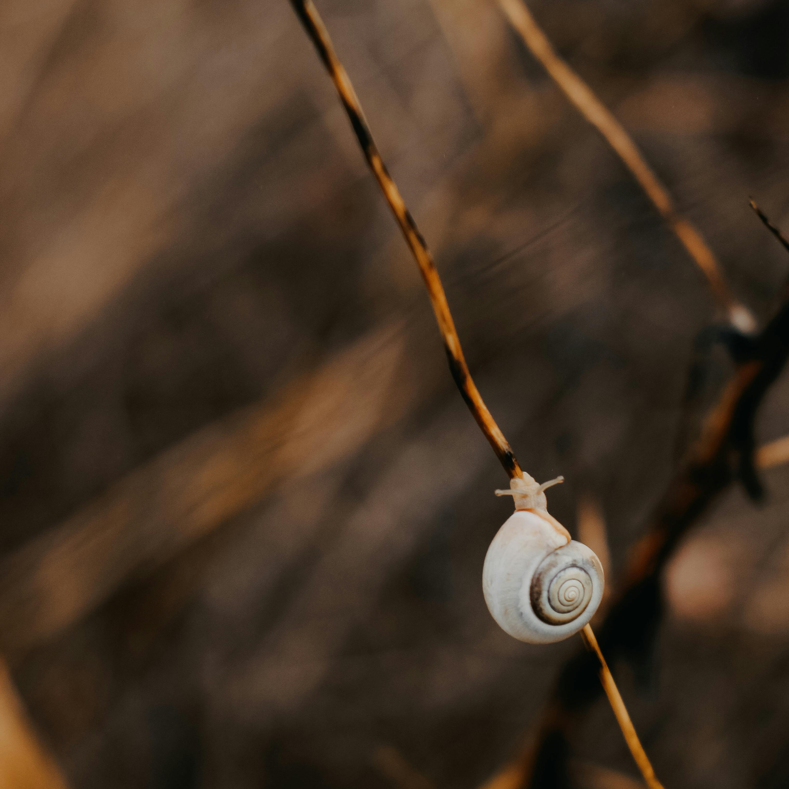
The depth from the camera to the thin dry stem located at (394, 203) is 8.9 cm.
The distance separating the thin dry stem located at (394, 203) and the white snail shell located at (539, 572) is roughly 4.8 cm.
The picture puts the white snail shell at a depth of 11.3 cm.
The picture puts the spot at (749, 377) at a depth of 12.6 cm.
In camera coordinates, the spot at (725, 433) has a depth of 13.0 cm.
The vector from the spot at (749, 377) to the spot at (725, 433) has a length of 0.9 cm.
